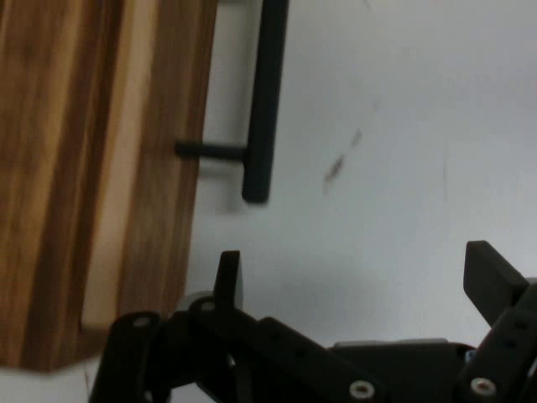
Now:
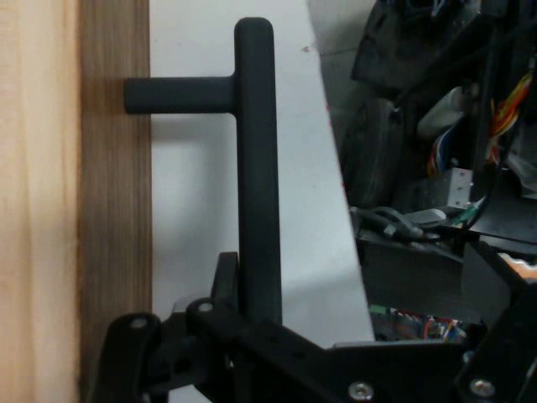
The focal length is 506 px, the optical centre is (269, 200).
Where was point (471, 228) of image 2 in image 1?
out of view
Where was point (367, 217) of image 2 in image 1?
out of view
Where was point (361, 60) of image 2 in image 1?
out of view
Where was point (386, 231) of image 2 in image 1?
out of view
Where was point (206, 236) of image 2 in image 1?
out of view
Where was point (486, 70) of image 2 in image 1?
out of view
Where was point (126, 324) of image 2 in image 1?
on the gripper
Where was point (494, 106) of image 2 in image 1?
out of view
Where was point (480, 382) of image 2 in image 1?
on the gripper
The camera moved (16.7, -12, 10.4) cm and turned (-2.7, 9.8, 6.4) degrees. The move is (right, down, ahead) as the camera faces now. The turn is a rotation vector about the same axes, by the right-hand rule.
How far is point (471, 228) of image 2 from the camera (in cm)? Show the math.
In image 1: out of view, so can't triangulate
Estimated depth: about 61.6 cm
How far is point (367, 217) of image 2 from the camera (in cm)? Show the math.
In image 1: out of view, so can't triangulate
Estimated depth: about 67.1 cm
